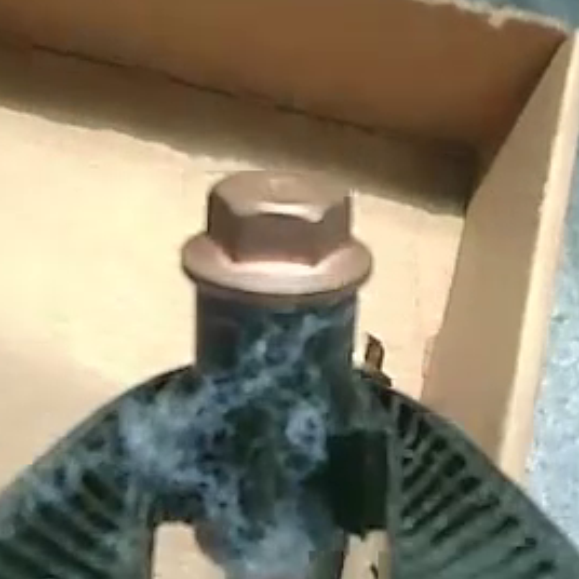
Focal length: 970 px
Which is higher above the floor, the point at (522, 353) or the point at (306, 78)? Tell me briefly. The point at (522, 353) is higher.
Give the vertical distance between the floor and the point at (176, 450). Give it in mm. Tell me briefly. Its height is 87 mm.
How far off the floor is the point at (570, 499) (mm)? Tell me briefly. It's 0 mm up.
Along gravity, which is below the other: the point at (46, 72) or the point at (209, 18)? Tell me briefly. The point at (46, 72) is lower.
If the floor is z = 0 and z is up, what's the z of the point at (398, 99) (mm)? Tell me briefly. It's 15 mm up.
